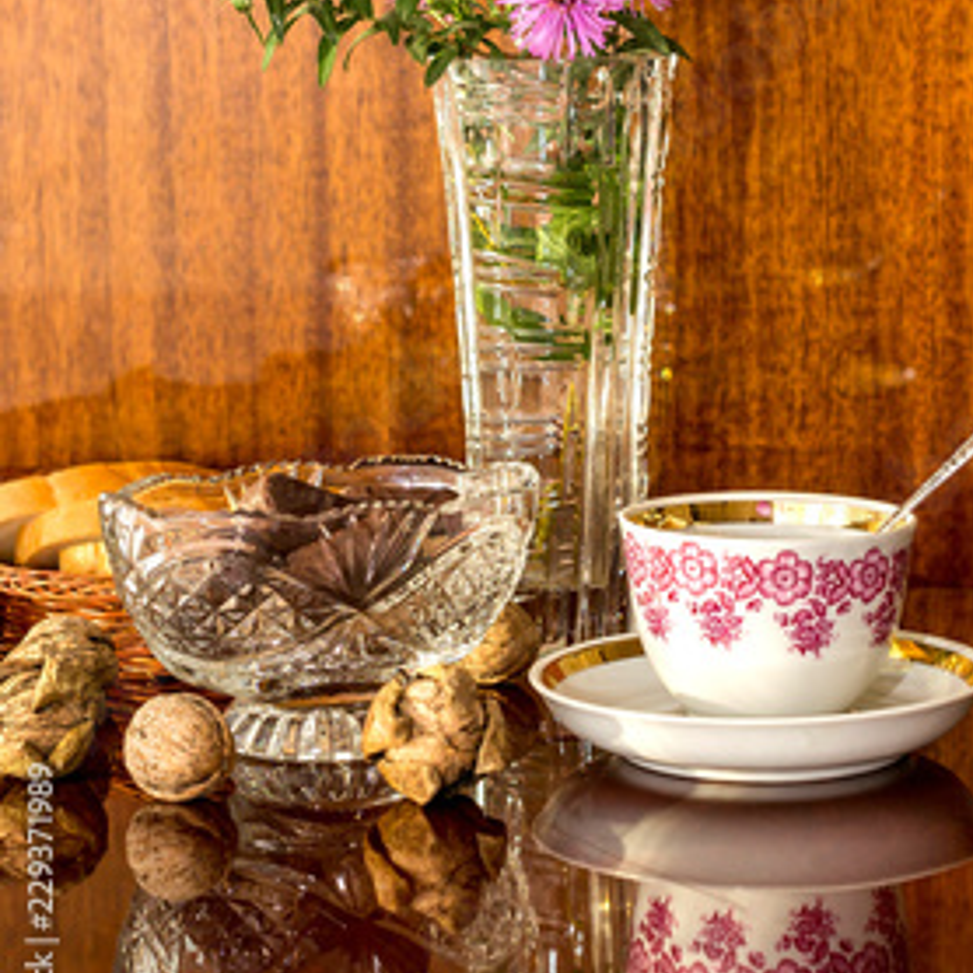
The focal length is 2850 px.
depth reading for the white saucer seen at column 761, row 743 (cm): 85.1
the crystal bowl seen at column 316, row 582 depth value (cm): 89.8
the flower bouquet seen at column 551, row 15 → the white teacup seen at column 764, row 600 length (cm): 25.9
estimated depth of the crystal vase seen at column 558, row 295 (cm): 104.3
